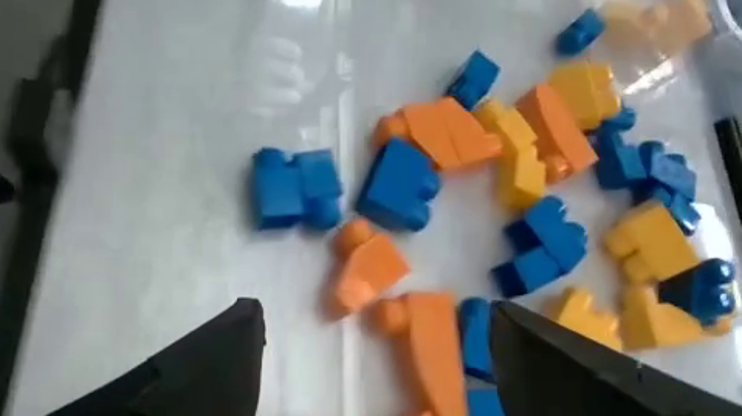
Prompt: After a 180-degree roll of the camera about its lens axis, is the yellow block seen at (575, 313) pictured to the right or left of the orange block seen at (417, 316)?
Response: left

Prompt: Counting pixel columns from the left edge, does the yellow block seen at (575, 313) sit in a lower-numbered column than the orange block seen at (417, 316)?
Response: no

